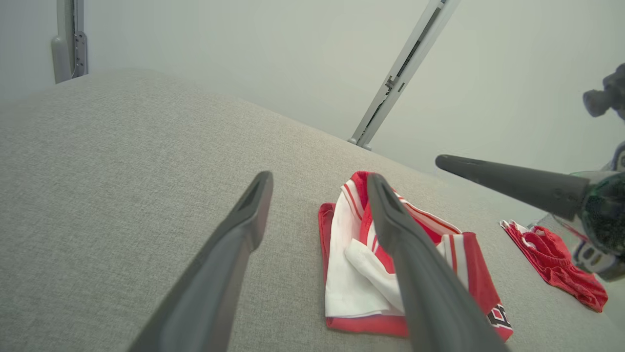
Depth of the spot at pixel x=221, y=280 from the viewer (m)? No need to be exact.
about 0.06 metres
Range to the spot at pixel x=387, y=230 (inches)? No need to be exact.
about 3 inches
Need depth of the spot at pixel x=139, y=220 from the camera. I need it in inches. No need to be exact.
about 8 inches
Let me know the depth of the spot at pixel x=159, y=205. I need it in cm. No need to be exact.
about 22 centimetres
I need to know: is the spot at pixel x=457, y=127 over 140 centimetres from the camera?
no
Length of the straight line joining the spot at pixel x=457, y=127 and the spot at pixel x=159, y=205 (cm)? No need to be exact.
about 100 centimetres
